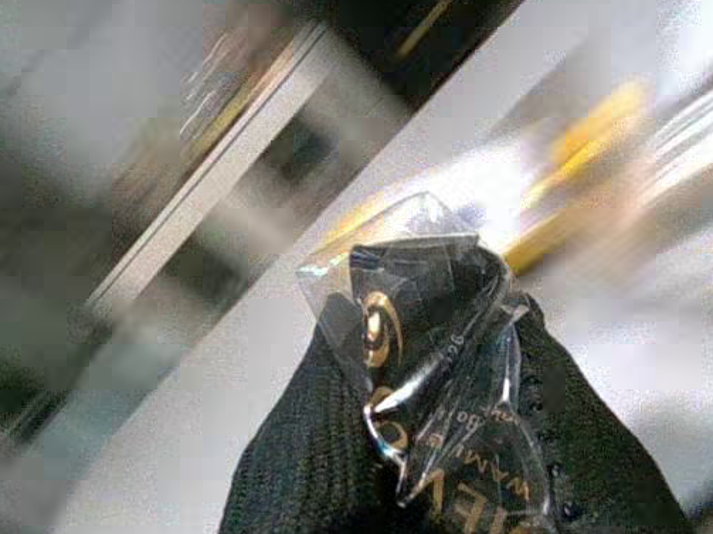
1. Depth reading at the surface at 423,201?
About 0.103 metres
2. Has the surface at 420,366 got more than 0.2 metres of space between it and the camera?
No
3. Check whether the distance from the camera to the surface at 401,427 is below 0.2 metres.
Yes
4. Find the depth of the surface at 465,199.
About 0.375 metres
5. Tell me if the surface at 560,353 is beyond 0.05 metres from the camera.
Yes
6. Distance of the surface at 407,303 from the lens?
About 0.074 metres
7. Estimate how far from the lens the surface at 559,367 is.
About 0.069 metres
